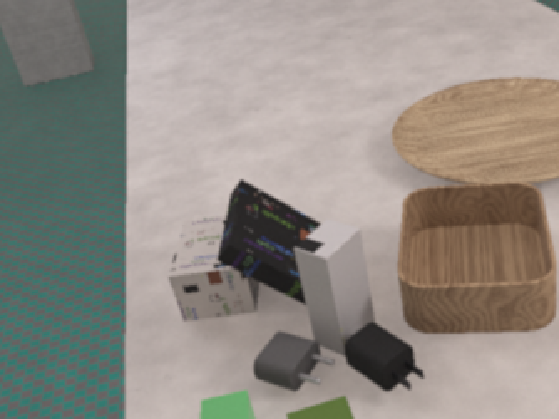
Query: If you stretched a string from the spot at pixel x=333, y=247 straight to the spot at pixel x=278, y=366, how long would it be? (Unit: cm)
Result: 9.2 cm
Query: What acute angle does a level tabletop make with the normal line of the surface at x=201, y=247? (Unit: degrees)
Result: 90 deg
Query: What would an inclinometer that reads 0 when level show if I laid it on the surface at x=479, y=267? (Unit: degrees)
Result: 0 deg
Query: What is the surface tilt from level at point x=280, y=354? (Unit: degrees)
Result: 1 deg
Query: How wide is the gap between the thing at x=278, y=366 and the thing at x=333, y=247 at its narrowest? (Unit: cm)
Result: 0.8 cm
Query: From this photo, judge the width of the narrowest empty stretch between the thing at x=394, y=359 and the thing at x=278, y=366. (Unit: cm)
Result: 0.8 cm
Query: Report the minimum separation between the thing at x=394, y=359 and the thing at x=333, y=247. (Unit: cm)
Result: 1.0 cm
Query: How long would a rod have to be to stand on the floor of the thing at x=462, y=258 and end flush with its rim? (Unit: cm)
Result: 4.1 cm
